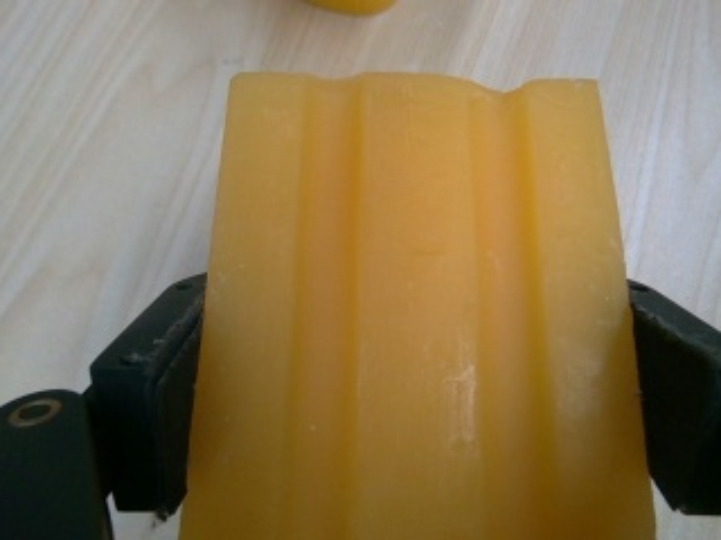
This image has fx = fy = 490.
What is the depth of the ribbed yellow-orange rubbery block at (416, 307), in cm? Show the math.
Actual size ~ 6.7 cm
Edges: (206, 307), (627, 307)
Size in pixels = 627 - 206 = 421 px
Depth = focal length * actual size / size in pixels = 490 * 6.7 / 421 = 7.8 cm
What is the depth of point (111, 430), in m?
0.07
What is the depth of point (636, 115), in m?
0.16
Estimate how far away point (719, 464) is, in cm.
6.6
